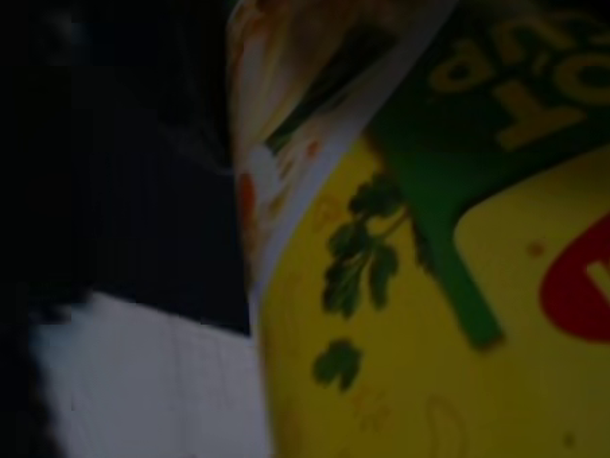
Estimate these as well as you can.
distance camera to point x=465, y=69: 6.1 cm.
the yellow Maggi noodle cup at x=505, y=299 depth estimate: 5.5 cm.
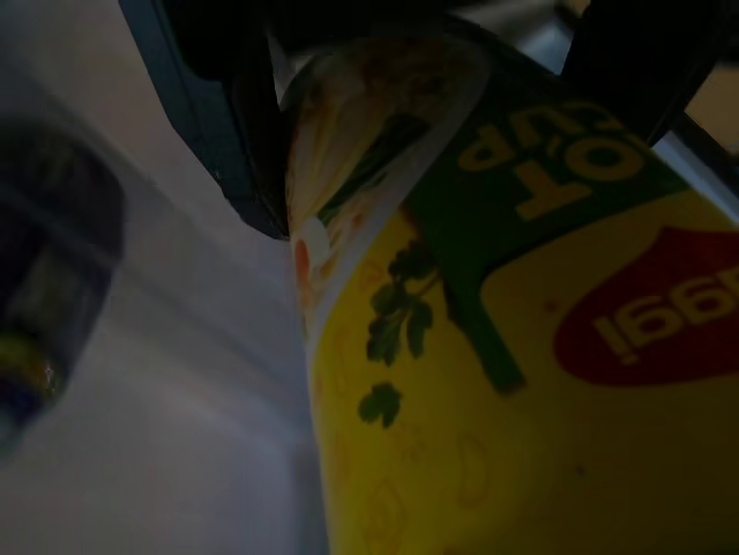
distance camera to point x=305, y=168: 7.4 cm.
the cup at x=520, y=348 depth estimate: 5.6 cm.
